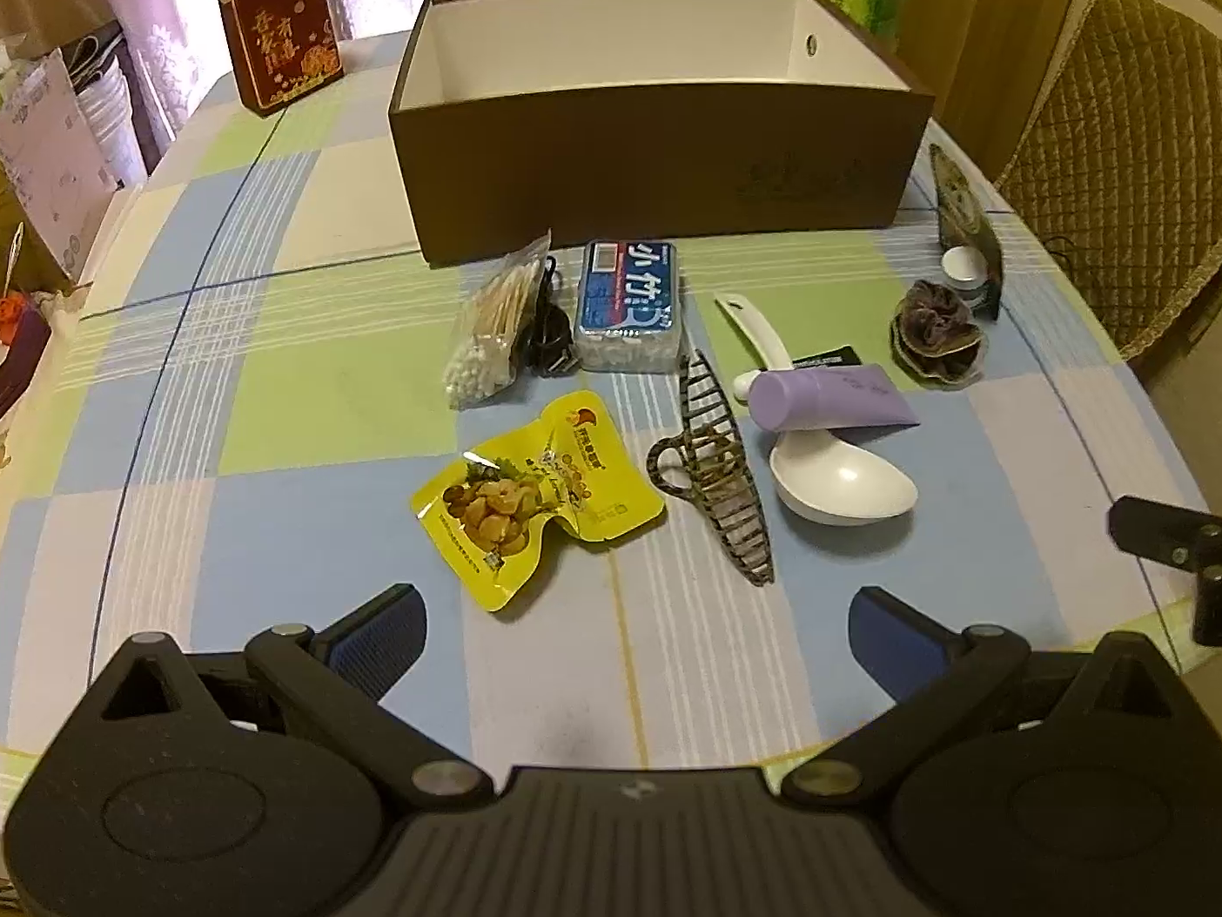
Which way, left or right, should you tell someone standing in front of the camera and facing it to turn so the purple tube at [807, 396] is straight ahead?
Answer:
Left
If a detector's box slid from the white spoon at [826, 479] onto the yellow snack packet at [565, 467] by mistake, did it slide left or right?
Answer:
Left
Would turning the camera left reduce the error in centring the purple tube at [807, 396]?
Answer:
No
